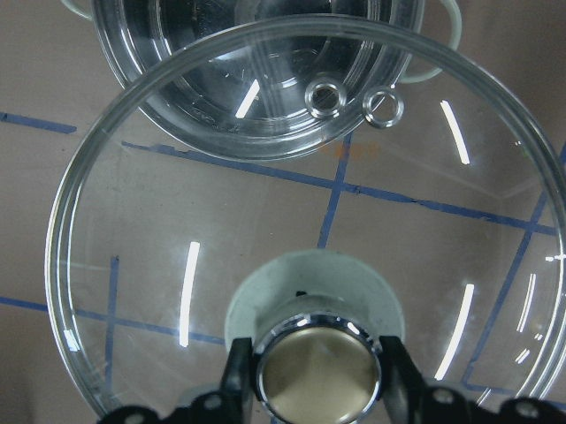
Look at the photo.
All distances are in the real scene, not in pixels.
Question: How far is the spot at pixel (x=550, y=26) located from the spot at pixel (x=267, y=347)?
Answer: 46.0 cm.

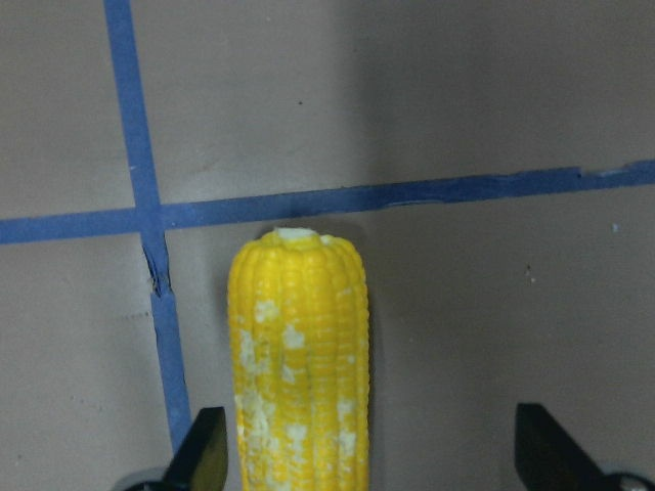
Question: How far is the spot at pixel (x=542, y=60) located from the spot at pixel (x=269, y=142)?
Answer: 11.6 cm.

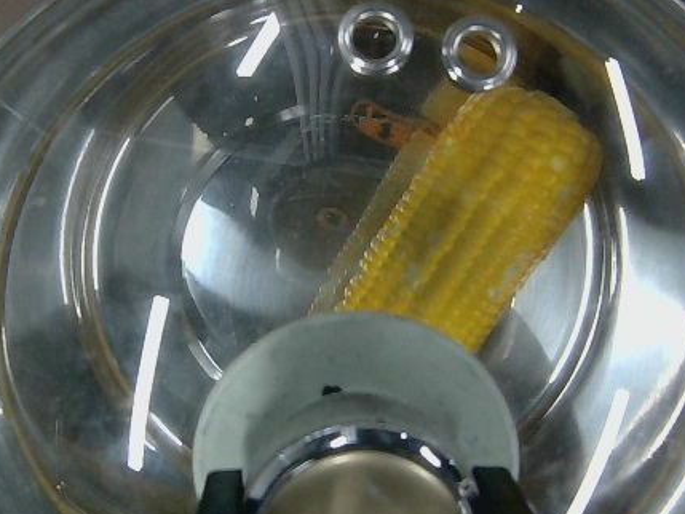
Question: How far is the spot at pixel (x=11, y=237) located from the spot at pixel (x=197, y=272)?
Answer: 7.3 cm.

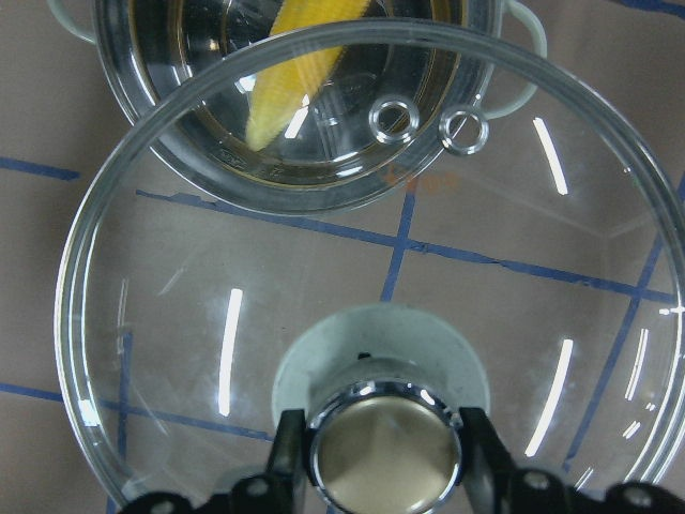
Question: How far is the spot at pixel (x=246, y=86) located from the spot at pixel (x=16, y=199)?
Answer: 29.8 cm.

